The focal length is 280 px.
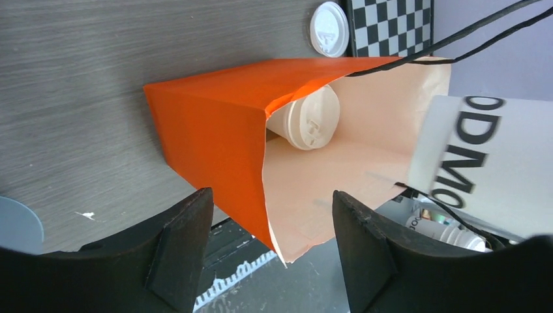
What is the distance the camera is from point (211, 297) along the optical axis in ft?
1.59

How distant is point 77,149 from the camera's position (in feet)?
1.06

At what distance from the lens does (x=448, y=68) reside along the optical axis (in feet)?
0.88

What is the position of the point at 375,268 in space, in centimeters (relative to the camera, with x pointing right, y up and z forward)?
(3.0, -3.3, 8.4)

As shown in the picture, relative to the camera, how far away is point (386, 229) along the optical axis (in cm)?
8.8

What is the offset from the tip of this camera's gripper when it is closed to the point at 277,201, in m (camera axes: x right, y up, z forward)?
(0.003, -0.023, 0.120)

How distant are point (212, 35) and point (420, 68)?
270 mm

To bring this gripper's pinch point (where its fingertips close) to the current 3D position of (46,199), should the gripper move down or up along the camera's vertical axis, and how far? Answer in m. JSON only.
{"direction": "down", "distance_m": 0.028}

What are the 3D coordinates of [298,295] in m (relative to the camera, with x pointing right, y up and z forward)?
(0.049, -0.307, 0.630)

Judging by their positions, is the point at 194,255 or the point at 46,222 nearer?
the point at 194,255

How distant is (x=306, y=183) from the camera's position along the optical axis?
0.29m

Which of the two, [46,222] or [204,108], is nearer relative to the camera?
[204,108]

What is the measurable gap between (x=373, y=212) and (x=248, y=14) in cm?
39.5

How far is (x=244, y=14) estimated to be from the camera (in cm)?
41.1

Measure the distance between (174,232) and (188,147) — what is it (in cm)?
19.2

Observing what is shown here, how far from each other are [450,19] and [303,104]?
57.7 cm

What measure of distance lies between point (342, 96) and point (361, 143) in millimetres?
68

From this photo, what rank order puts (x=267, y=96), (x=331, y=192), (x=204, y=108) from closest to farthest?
(x=267, y=96) < (x=204, y=108) < (x=331, y=192)

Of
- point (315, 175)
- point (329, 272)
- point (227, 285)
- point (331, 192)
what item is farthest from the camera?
point (329, 272)

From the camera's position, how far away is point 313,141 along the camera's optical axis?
36.2 cm

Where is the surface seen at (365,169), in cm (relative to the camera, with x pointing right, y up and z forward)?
(9.7, -1.2, 30.6)

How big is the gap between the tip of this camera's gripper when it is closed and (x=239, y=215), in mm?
79

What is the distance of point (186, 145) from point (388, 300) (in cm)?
23.5

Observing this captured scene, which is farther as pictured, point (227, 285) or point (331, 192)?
point (227, 285)

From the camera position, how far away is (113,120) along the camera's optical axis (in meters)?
0.34

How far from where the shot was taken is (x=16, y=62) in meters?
0.28

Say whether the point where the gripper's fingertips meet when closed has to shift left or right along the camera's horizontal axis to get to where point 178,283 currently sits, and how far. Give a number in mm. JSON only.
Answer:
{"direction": "left", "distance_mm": 31}
